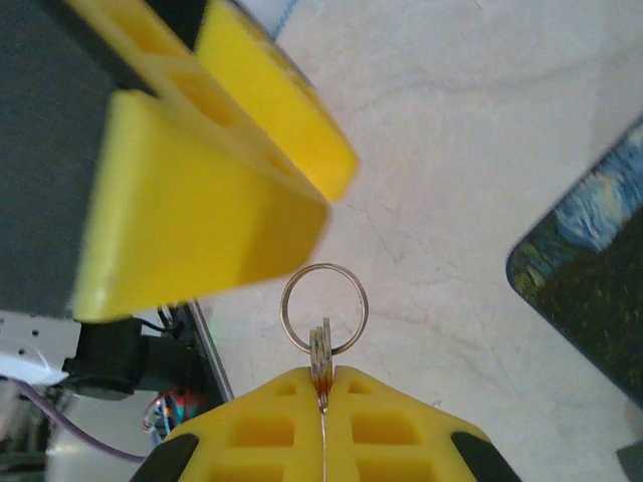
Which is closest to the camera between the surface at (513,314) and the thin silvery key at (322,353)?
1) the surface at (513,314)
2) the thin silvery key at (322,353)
2

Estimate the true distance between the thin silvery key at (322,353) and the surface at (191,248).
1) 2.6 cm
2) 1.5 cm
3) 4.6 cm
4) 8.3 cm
3

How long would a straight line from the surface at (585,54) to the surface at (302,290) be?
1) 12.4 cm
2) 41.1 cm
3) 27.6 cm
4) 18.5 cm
3

